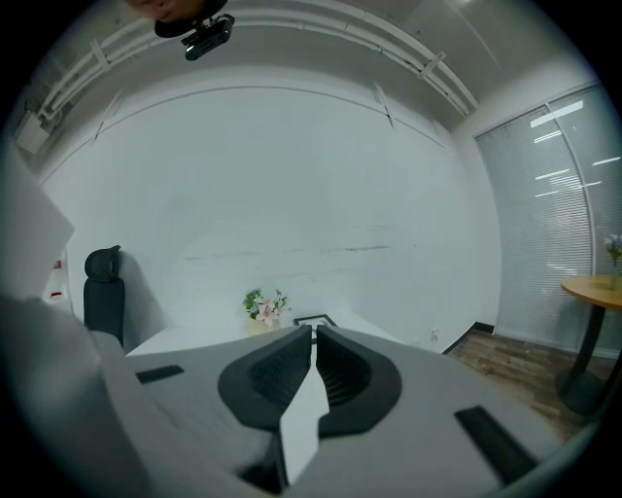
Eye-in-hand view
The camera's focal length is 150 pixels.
### Point x=198, y=142 or point x=436, y=262: which one is nearer the camera? Tell me briefly.
Point x=198, y=142 is the nearer one.

### Please tell me the depth of point x=308, y=230 as seen from the camera. Tell me briefly.
660 millimeters or so.

### Is point x=429, y=206 farther from the camera than point x=296, y=145, or is it the other way around? Tell me briefly.
Point x=429, y=206 is deeper.

### Let me know whether point x=339, y=126 is farther from the camera than 410 millimeters. Yes or no?
yes

### Tell me the distance from the camera to point x=231, y=194. Tell me briefly.
Close to 578 millimeters.

